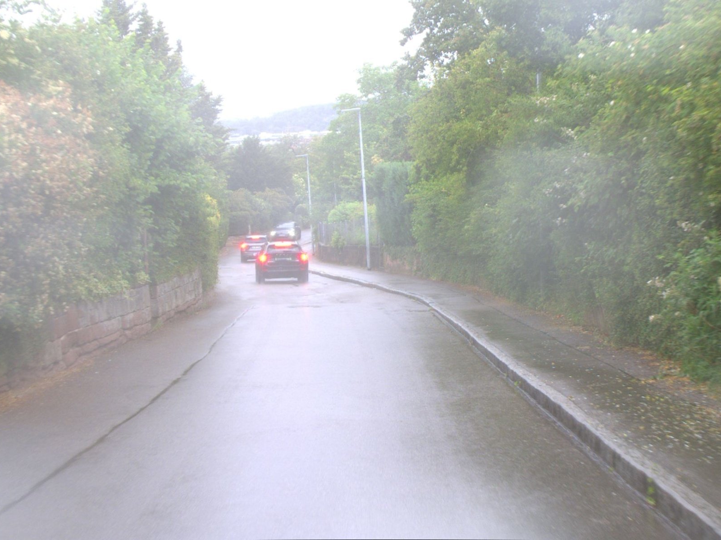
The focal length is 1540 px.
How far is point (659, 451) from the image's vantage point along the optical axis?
34.4 feet

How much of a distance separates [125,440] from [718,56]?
570cm

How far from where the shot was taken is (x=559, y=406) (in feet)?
44.8

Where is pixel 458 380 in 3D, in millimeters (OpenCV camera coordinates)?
(1160, 1300, 18179)

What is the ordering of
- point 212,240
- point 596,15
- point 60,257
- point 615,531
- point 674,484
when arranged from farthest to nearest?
1. point 212,240
2. point 596,15
3. point 60,257
4. point 674,484
5. point 615,531

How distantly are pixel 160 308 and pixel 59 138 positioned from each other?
384 inches

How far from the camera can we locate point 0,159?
476 inches

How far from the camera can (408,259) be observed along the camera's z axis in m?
52.4

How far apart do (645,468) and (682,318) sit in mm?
6350

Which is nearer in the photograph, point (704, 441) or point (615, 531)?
point (615, 531)

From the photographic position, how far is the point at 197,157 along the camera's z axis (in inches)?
1109

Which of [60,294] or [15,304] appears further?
[60,294]

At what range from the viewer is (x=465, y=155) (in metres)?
35.8

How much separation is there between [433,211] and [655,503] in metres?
33.6

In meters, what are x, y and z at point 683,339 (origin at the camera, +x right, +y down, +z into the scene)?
(3.37, 0.72, 16.10)

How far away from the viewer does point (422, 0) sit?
35.1 meters

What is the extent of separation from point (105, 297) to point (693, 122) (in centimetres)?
1199

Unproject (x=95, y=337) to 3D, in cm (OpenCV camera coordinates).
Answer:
(-339, 85, 1980)

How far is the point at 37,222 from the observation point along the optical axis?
14111 millimetres

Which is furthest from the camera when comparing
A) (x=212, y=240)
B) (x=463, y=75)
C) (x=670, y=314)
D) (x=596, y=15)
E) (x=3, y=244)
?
(x=463, y=75)

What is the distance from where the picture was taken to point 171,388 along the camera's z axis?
17.2 meters

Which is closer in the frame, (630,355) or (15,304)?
(15,304)

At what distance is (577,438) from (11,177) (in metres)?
5.28
